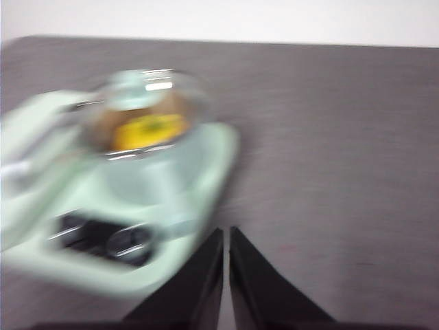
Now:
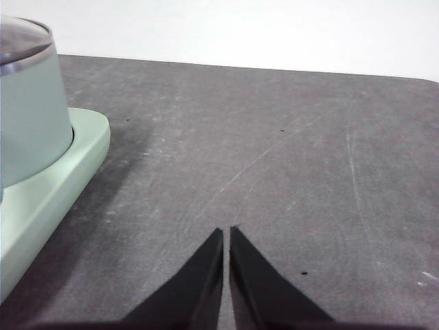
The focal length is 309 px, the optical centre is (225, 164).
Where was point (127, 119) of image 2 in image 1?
[243, 115]
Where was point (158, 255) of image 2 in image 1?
[268, 240]
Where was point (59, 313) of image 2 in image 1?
hidden
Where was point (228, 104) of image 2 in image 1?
[329, 99]
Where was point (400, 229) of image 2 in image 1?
out of view
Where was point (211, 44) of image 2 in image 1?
[319, 25]
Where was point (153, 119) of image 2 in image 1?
[263, 116]
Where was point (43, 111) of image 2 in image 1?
[202, 146]
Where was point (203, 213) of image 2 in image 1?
[300, 211]
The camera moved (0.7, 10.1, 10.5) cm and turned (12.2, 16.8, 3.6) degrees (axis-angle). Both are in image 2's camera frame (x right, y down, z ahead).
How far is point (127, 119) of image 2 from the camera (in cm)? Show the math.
Same point in image 1: (243, 115)
Lens distortion: small
Corrected for the turn = (243, 115) rotated by (-12.2, -16.8, -3.6) degrees = (150, 183)
Disparity in y = 183 − 119 = 64 px
Pixels from centre = 183 − 164 = 19 px
Depth = (focal length × move down − pixels from centre × move ahead) ÷ disparity = (309 × 10.1 − 19 × 10.5) ÷ 64 = (3120.9 − 199.5) ÷ 64 = 2921.4 ÷ 64 = 45.6 cm
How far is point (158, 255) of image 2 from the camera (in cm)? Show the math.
Same point in image 1: (268, 240)
Lens distortion: small
Corrected for the turn = (268, 240) rotated by (-12.2, -16.8, -3.6) degrees = (184, 315)
Disparity in y = 315 − 255 = 60 px
Pixels from centre = 315 − 164 = 151 px
Depth = (focal length × move down − pixels from centre × move ahead) ÷ disparity = (309 × 10.1 − 151 × 10.5) ÷ 60 = (3120.9 − 1585.5) ÷ 60 = 1535.4 ÷ 60 = 25.6 cm
